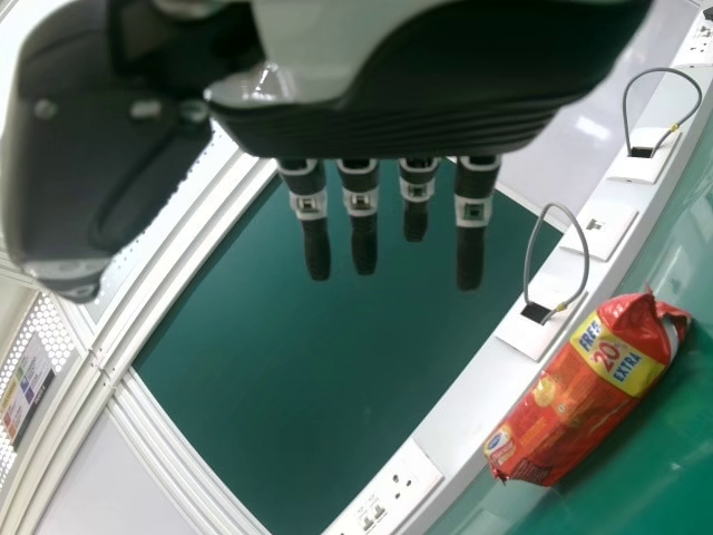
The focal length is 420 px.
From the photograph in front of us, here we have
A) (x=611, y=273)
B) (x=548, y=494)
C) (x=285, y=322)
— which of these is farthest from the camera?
(x=285, y=322)

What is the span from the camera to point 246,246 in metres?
0.736

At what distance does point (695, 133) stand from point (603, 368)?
0.542m

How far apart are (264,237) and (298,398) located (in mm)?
287

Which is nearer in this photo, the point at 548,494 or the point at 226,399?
the point at 548,494

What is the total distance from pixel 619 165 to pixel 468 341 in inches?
14.13

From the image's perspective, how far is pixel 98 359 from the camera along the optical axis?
2.430 feet

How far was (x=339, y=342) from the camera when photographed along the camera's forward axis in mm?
649

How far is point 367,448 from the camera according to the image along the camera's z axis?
0.597 meters

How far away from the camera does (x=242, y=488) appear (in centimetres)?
61.9

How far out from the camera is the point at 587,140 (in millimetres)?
649

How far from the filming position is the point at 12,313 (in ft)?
2.798

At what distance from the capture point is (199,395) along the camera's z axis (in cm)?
67.8

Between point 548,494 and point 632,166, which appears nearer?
point 548,494

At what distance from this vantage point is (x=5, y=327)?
0.849 metres

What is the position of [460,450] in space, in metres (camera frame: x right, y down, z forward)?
(0.100, 0.227, 0.489)

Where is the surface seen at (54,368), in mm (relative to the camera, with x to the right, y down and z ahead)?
(-768, 237, 797)

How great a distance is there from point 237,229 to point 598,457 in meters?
0.691

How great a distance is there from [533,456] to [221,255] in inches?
26.24

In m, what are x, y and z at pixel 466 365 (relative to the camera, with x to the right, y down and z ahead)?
(0.127, 0.143, 0.599)

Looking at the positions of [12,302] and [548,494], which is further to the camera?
[12,302]

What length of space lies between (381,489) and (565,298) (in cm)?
35.8

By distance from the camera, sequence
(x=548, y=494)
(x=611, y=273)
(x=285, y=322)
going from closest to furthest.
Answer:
(x=548, y=494) < (x=611, y=273) < (x=285, y=322)
